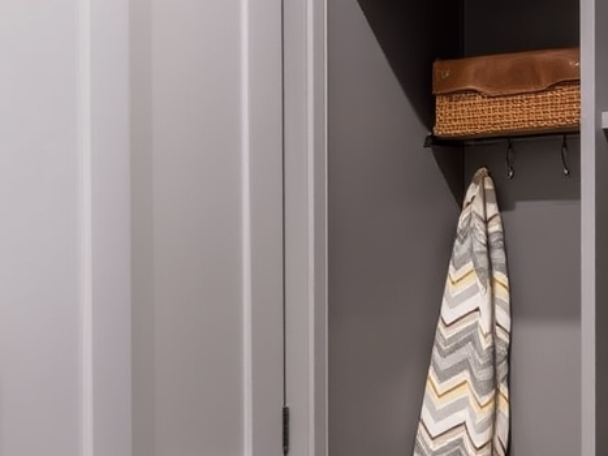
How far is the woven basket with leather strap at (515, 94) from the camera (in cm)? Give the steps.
Edges: (433, 100), (580, 90)
Actual size ~ 28.2 cm
Apparent size = sqrt((580 - 433)**2 + (100 - 90)**2) = 147 px
Focal length ~ 1590 px
Distance = focal length * actual size / apparent size = 1590 * 28.2 / 147 = 305.0 cm
